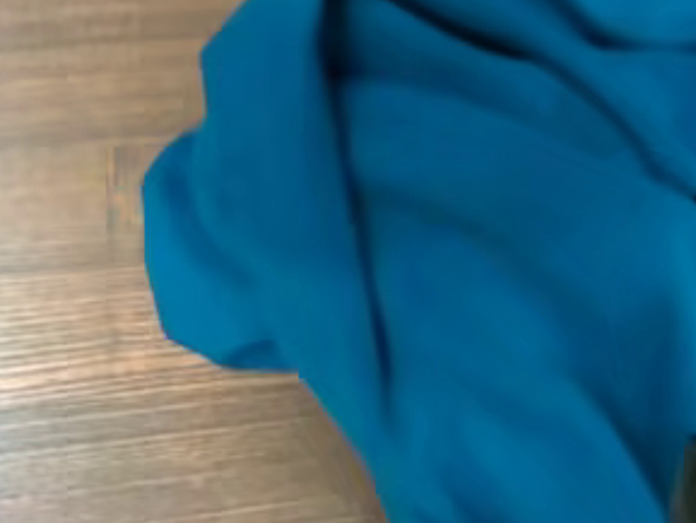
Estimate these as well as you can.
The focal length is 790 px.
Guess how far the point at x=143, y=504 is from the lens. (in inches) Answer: 11.7 in
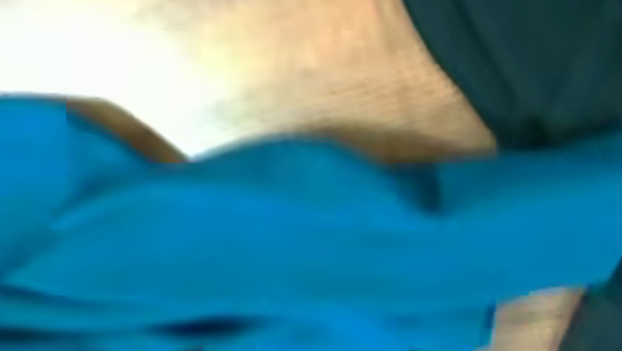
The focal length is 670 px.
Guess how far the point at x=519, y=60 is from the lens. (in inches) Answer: 10.9 in
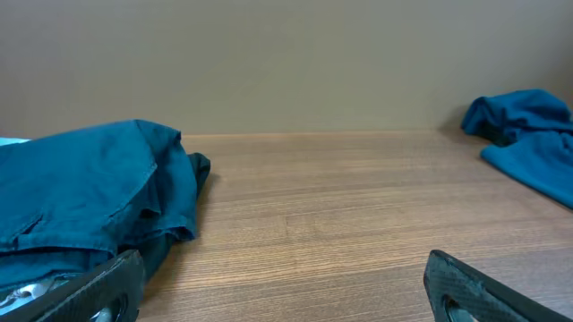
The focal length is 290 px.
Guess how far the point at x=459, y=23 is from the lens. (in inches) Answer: 23.0 in
